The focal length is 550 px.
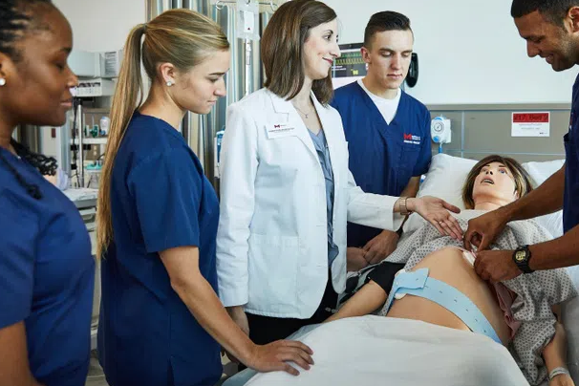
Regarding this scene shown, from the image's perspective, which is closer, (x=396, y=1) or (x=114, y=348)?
(x=114, y=348)

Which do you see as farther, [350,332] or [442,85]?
[442,85]

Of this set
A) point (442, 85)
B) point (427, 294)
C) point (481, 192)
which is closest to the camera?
point (427, 294)

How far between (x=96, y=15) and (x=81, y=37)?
241 millimetres

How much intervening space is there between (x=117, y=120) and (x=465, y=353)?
988 mm

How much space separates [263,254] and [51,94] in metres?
0.91

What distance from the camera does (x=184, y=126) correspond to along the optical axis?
3.14 meters

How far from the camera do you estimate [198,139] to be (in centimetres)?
318

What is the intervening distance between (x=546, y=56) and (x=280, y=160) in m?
0.77

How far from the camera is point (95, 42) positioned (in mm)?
4422

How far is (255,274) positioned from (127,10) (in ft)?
10.7

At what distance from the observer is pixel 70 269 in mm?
831

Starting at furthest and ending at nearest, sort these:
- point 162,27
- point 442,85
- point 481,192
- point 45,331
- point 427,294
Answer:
1. point 442,85
2. point 481,192
3. point 427,294
4. point 162,27
5. point 45,331

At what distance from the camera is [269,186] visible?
161 cm

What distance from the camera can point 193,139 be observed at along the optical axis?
10.4 feet

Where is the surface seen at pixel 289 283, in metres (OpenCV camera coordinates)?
(0.00, 0.26, 1.63)

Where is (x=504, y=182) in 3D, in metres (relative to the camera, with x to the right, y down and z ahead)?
(0.88, -0.04, 2.21)

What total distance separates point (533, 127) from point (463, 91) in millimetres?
542

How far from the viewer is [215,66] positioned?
130 centimetres

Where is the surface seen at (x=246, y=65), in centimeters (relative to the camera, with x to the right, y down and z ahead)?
(-25, -75, 324)

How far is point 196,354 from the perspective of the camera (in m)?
1.30

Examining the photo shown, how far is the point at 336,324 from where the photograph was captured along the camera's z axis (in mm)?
1477

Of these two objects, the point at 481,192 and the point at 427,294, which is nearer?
the point at 427,294
